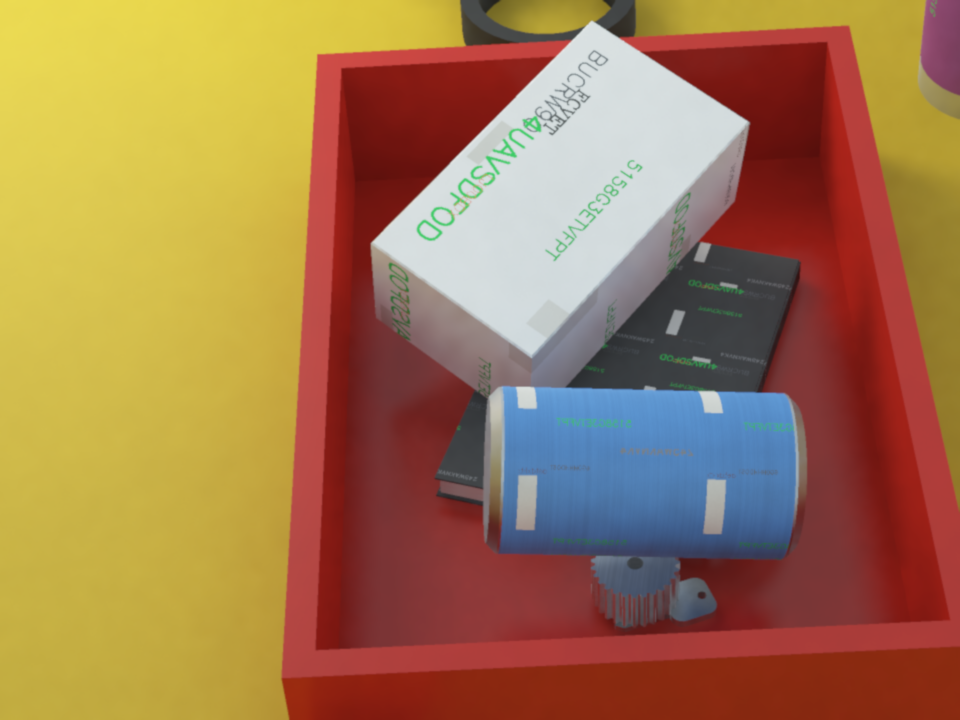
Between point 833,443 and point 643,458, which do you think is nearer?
point 643,458

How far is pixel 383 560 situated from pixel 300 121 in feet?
1.02

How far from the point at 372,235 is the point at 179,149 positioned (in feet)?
0.43

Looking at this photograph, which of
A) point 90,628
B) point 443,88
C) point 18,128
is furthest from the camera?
point 18,128

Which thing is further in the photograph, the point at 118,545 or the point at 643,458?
the point at 118,545

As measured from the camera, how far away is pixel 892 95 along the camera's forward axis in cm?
116.4

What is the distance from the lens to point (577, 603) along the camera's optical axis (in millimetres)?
931

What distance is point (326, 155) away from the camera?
1.04m

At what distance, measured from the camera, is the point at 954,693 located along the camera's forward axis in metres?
0.83

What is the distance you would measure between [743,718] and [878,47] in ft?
1.56

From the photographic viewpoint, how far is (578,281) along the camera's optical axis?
0.95m

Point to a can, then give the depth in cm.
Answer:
[643, 473], 85.1 cm

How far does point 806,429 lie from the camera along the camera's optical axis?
0.99m

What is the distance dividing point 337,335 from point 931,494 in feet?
0.90

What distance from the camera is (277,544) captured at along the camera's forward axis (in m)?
0.97

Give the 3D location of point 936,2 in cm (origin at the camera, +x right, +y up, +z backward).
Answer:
(22.9, 17.9, -111.7)

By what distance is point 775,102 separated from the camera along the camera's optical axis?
1102 millimetres

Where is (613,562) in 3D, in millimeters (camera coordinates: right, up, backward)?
(55, -83, -916)
